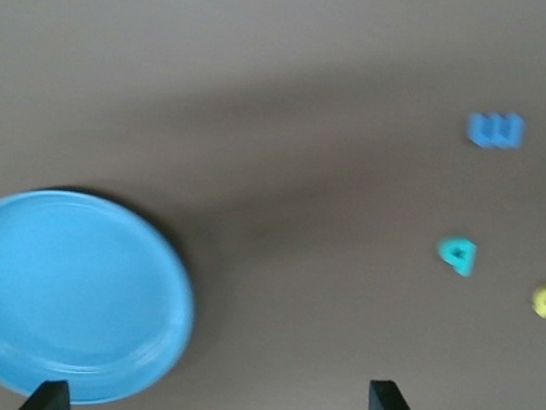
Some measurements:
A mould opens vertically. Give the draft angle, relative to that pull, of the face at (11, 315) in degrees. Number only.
85
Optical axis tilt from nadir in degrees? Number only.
21
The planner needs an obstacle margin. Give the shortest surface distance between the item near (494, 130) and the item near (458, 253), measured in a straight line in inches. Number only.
3.0
